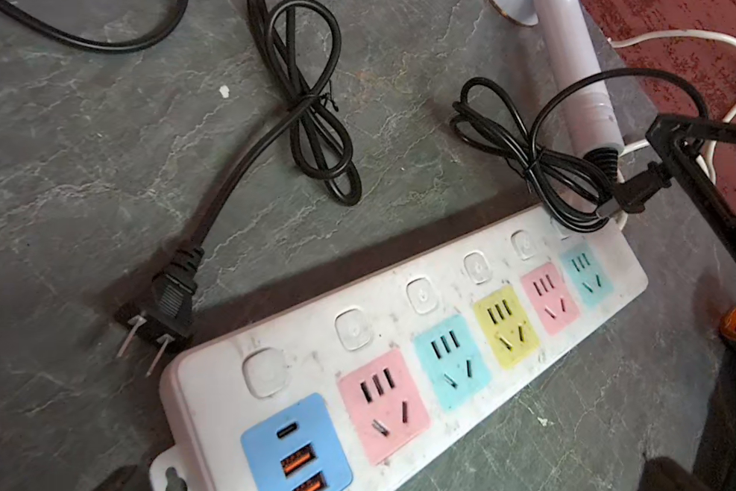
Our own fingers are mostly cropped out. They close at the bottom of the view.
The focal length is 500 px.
Question: Should the hand be moved left or right to match up with the black plug near (154,319)?
Answer: left

Question: Relative to the gripper, how far over to the left or right is the long white pastel-socket power strip near (313,408)?
Answer: 31 mm to the left

Question: how far till the fingertips are even with the black plug near (154,319)
Answer: 86 mm

